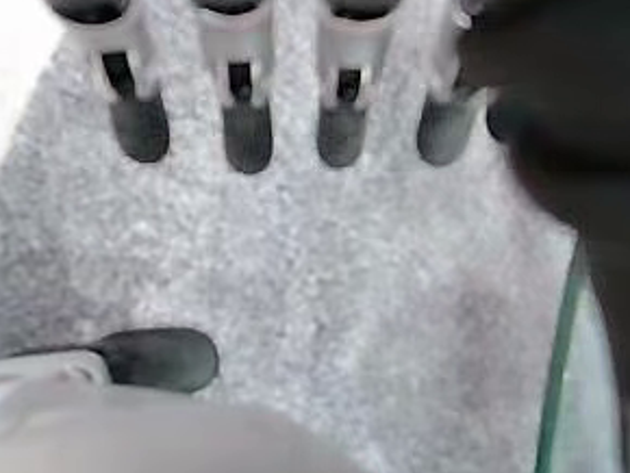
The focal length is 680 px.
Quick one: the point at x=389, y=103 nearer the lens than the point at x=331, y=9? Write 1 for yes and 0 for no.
0
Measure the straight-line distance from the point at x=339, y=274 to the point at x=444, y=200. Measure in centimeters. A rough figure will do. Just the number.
13
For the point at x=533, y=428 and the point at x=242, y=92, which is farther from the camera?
point at x=533, y=428
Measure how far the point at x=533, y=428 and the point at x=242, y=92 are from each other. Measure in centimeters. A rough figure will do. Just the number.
65
